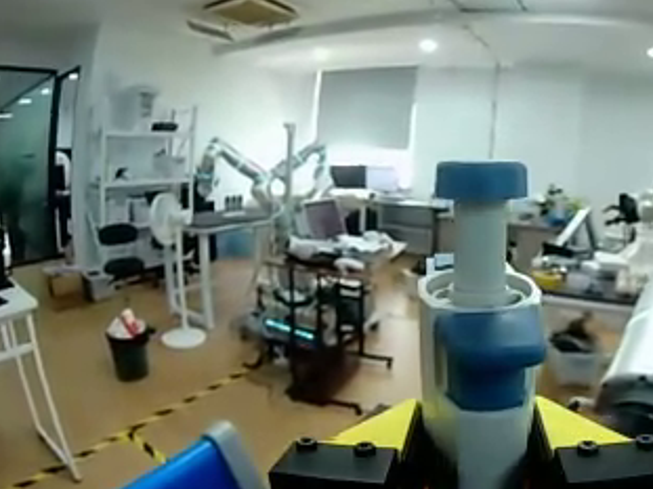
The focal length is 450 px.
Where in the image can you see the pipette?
(477, 341)

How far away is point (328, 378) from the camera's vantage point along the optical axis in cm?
246.3

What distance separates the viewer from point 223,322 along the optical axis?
3344mm

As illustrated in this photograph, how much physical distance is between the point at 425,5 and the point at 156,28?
114.65 inches

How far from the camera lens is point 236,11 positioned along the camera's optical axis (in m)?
3.745

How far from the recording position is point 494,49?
4219mm

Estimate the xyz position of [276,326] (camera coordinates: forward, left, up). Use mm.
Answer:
(2848, 340, -518)

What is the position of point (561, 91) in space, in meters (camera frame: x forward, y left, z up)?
(4.446, -2.645, 1.831)

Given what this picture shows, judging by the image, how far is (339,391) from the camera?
2.326 meters

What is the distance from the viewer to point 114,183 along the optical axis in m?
3.980

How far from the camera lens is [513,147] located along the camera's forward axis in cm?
489.2

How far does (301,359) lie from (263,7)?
3.014 metres

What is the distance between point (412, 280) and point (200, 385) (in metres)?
2.200

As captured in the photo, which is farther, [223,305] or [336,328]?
[223,305]

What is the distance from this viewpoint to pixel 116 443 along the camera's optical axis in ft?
5.807

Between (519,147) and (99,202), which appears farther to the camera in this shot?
(519,147)

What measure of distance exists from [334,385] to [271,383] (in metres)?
0.363
